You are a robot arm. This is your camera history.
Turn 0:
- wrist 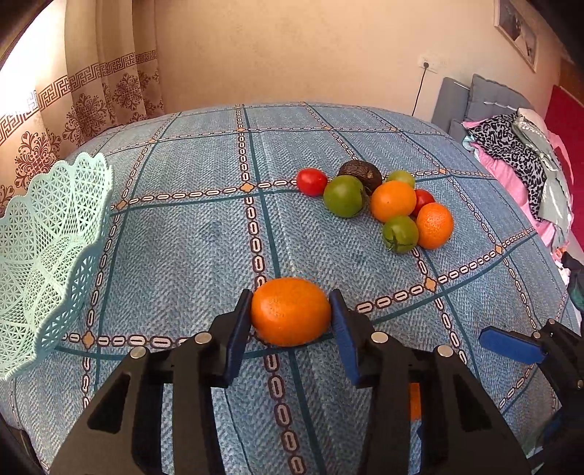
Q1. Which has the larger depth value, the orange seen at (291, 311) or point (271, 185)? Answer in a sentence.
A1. Comparing how far the orange seen at (291, 311) and point (271, 185) are from the camera, the farther is point (271, 185).

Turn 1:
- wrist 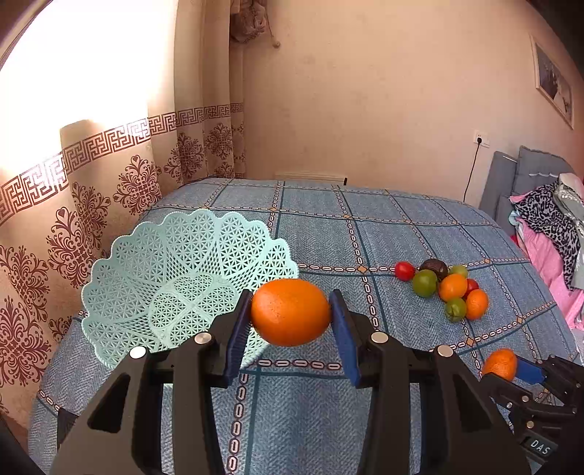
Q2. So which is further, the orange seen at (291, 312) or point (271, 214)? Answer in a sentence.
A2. Depth comparison of the orange seen at (291, 312) and point (271, 214): the farther is point (271, 214).

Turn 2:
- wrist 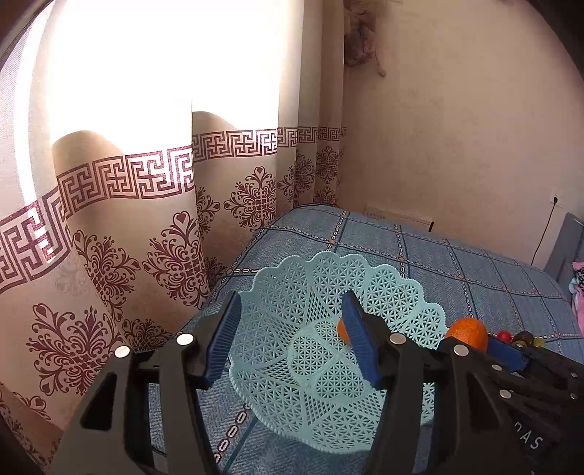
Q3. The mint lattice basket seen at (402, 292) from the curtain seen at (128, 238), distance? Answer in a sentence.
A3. A straight line from the mint lattice basket seen at (402, 292) to the curtain seen at (128, 238) would be 13.3 inches long.

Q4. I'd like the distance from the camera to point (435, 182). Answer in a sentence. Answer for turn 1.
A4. Relative to the camera, point (435, 182) sits at a depth of 47.5 inches.

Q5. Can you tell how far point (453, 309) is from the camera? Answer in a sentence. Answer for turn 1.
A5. From the look of it, point (453, 309) is 8.0 inches from the camera.

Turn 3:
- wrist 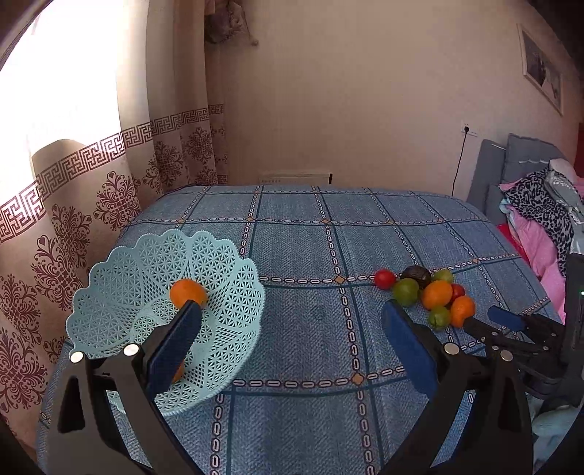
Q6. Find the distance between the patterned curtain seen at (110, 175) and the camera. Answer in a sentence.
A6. From the viewpoint of this photo, the patterned curtain seen at (110, 175) is 12.7 inches away.

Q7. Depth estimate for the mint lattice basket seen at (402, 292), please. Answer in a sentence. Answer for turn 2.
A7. Measured from the camera, the mint lattice basket seen at (402, 292) is 9.3 inches away.

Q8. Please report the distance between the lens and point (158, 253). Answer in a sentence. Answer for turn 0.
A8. Seen from the camera, point (158, 253) lies at a depth of 5.7 inches.

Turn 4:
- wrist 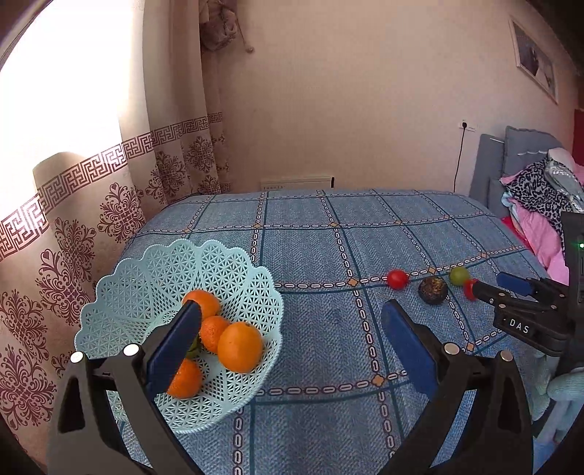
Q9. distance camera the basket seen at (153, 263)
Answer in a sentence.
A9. From where the picture was taken, the basket seen at (153, 263) is about 9.5 inches away.

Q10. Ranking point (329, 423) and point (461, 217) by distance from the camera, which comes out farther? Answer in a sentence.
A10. Of point (329, 423) and point (461, 217), the camera is farther from point (461, 217).

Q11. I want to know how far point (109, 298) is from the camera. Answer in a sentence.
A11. In this image, the depth of point (109, 298) is roughly 7.5 inches.

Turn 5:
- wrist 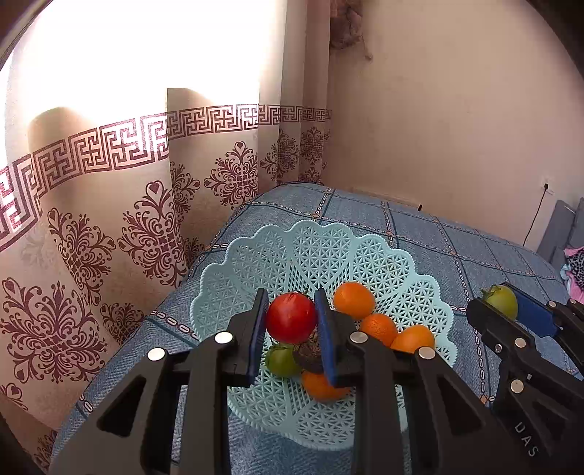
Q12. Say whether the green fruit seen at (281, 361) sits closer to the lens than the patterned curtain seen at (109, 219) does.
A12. Yes

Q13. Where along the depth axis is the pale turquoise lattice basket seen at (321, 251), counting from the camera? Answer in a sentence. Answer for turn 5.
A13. The pale turquoise lattice basket seen at (321, 251) lies at roughly 9.9 inches from the camera.

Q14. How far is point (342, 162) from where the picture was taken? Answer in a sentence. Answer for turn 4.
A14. The range from the camera to point (342, 162) is 47.3 inches.

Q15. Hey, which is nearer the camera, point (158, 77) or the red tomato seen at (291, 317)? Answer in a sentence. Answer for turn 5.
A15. Point (158, 77) and the red tomato seen at (291, 317) differ in depth, and the closer of them is the red tomato seen at (291, 317).

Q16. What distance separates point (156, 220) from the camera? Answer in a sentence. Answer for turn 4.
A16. The distance from the camera to point (156, 220) is 16.0 inches.

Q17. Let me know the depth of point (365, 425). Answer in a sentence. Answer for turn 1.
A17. The depth at point (365, 425) is 5.1 inches.

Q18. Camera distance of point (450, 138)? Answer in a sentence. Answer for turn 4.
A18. The distance between the lens and point (450, 138) is 42.2 inches.

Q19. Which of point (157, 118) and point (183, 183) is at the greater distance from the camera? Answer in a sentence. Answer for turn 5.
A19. Ranking point (157, 118) and point (183, 183) by depth, the farther comes out as point (183, 183).

